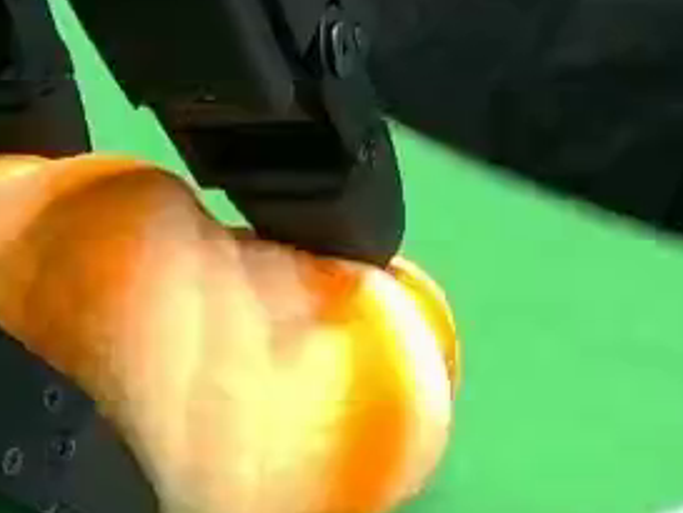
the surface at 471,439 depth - 24.8 centimetres.
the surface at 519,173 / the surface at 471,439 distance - 58.3 centimetres.
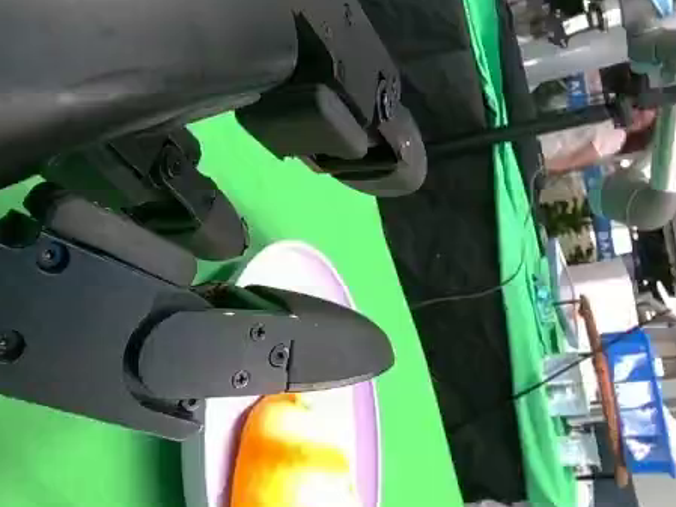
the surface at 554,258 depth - 169.1 centimetres.
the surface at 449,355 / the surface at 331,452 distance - 71.5 centimetres.
